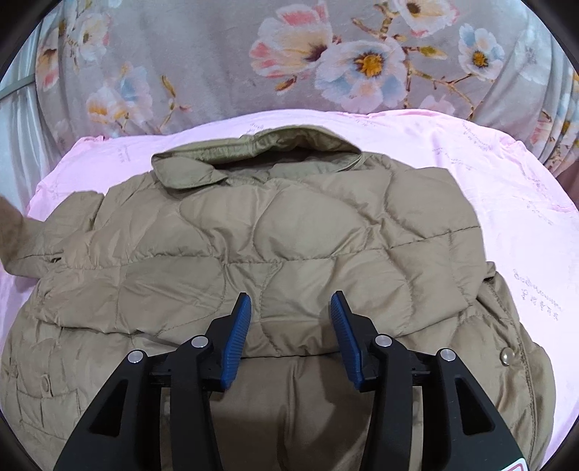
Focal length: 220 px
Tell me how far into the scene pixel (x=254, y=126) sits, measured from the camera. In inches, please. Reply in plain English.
The distance from the camera to pixel (x=254, y=126) is 15.2 inches.
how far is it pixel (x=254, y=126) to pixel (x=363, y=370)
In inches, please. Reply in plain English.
Measured in 3D, the distance from pixel (x=254, y=126) to pixel (x=363, y=370) is 16.8 inches.
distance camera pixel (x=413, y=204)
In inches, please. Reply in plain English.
From the lens, pixel (x=413, y=204) is about 6.6 inches away.
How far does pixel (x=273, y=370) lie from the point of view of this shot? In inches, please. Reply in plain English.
The distance between the camera and pixel (x=273, y=370) comes out to 3.8 inches.
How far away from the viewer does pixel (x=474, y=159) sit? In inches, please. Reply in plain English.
From the viewpoint of this photo, pixel (x=474, y=159) is 12.5 inches away.
